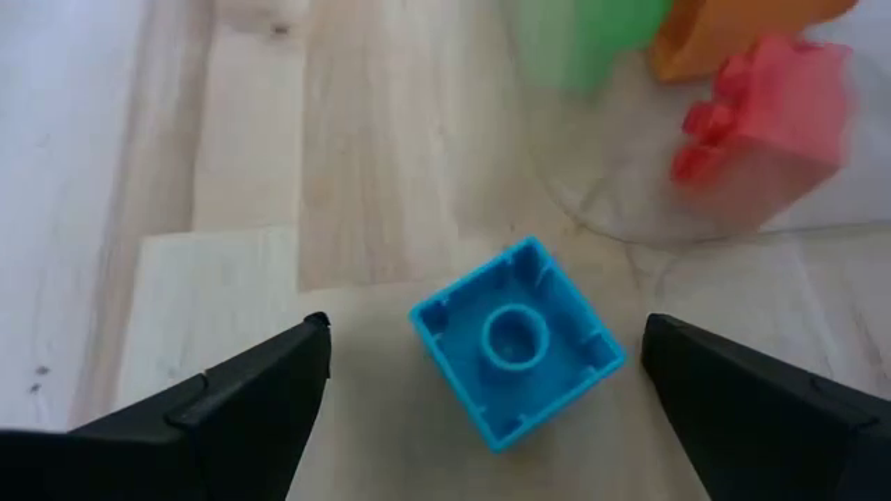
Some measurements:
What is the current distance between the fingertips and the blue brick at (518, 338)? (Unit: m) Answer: 0.014
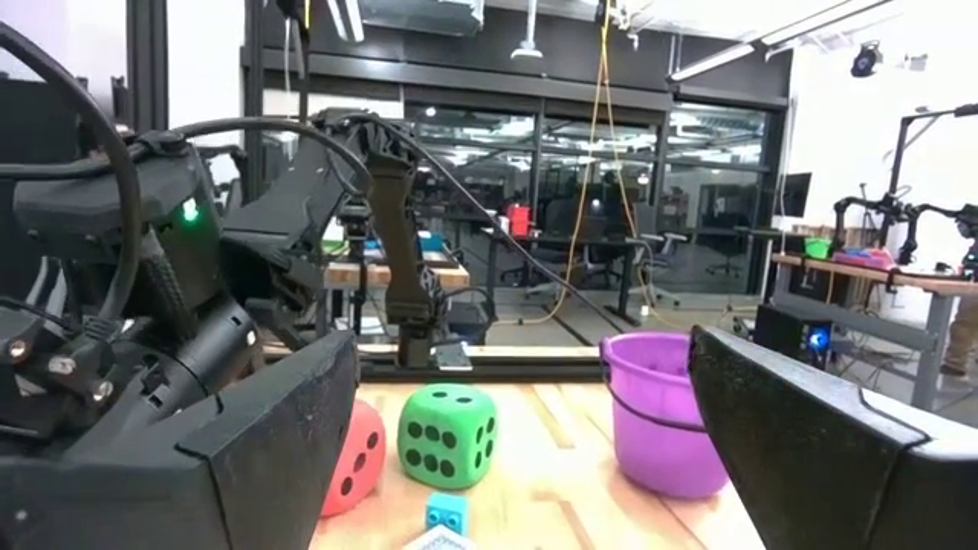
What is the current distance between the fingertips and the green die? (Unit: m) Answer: 0.384
